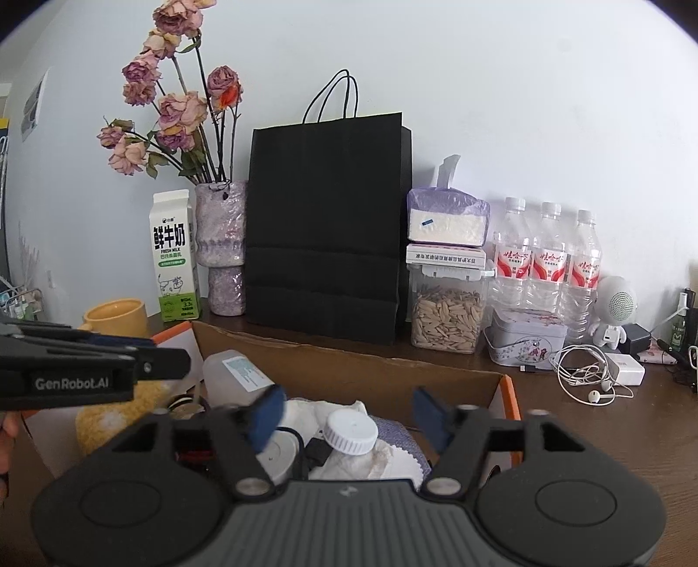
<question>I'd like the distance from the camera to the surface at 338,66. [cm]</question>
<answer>around 45.8cm</answer>
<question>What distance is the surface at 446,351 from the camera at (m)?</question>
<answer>around 0.443m</answer>
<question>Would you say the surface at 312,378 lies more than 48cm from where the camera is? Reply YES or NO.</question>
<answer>NO</answer>
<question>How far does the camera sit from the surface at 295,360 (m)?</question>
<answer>around 0.295m</answer>
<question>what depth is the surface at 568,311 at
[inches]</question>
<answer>around 16.8in</answer>
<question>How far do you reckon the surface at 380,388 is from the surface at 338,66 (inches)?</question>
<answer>around 21.4in</answer>
